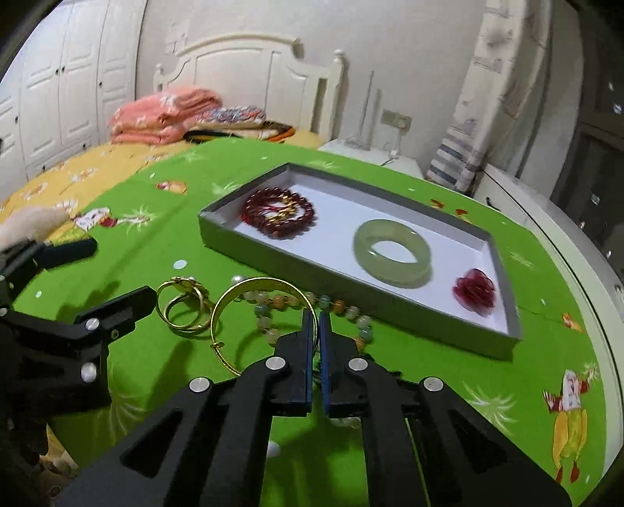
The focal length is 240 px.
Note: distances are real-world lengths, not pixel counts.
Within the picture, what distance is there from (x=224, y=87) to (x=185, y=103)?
35.9cm

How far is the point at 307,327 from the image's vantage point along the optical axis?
0.103 metres

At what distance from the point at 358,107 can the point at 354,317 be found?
1373 millimetres

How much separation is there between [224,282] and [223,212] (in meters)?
0.078

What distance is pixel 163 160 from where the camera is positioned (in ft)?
1.223

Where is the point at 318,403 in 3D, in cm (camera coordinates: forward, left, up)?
(12.2, -0.3, -8.4)

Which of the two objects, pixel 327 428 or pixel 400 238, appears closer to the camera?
pixel 327 428

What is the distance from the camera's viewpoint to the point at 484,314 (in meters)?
0.184

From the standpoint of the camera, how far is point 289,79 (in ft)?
3.748

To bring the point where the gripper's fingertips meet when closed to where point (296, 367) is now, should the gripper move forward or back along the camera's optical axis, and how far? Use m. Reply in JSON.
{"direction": "back", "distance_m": 0.050}

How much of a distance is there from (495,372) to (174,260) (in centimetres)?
29.2

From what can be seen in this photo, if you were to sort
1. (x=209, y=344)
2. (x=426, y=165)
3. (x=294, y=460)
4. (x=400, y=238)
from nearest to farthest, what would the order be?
(x=294, y=460) → (x=209, y=344) → (x=400, y=238) → (x=426, y=165)

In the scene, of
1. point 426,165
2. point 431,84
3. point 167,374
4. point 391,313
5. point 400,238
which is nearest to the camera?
point 167,374

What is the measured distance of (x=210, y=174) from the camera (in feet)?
1.089

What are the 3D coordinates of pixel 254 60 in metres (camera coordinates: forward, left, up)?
(1.097, 0.372, 1.233)

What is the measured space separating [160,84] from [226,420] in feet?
7.545

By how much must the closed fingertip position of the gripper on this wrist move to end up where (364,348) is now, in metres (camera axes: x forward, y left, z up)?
(0.024, -0.033, -0.025)

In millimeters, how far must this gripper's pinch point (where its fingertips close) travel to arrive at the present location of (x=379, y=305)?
56

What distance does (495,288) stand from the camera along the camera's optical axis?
0.597 ft

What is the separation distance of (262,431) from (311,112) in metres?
1.494

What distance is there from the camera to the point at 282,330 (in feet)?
0.515

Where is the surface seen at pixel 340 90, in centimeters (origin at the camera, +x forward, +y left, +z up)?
(113.8, -15.5, 96.3)

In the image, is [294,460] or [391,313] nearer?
[294,460]

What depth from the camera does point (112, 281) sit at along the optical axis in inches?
6.23

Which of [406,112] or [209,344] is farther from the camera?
[406,112]

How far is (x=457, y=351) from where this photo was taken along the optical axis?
15.4 centimetres

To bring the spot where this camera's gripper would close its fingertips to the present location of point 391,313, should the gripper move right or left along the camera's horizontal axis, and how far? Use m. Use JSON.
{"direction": "right", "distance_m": 0.054}
